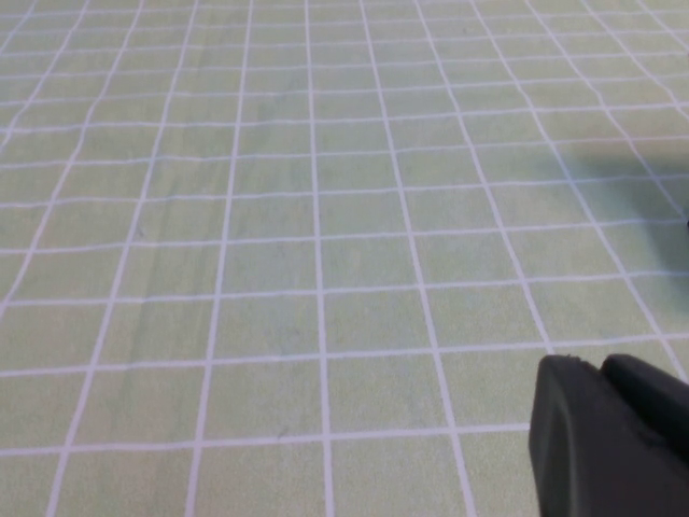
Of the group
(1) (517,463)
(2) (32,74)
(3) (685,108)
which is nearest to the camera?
(1) (517,463)

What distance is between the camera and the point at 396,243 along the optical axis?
333mm

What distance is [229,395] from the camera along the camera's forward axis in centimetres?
26.8

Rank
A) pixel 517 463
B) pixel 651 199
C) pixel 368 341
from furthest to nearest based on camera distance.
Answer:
1. pixel 651 199
2. pixel 368 341
3. pixel 517 463

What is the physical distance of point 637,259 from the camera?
12.61 inches

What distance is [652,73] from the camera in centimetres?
45.5

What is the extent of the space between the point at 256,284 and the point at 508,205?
0.144 metres

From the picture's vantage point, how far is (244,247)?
1.102 feet

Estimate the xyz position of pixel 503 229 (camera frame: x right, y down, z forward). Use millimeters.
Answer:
(85, -19, 339)

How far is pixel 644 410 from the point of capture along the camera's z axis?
9.1 centimetres

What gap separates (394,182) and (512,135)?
0.088 m

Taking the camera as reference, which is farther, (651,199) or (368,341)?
(651,199)

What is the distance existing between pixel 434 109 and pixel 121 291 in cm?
23.4

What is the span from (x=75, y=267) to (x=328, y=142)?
16.7cm

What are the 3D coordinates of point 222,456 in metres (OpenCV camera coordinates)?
(-0.045, 0.072, 0.248)

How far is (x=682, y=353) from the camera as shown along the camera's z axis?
0.912 ft

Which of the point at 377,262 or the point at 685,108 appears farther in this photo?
the point at 685,108

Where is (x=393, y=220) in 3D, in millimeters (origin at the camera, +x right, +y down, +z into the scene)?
(29, -25, 348)

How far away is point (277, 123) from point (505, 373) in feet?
0.764

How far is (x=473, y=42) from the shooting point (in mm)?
501

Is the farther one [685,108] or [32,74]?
[32,74]

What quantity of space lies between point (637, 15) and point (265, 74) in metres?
0.305

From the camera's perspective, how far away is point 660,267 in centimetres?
31.6
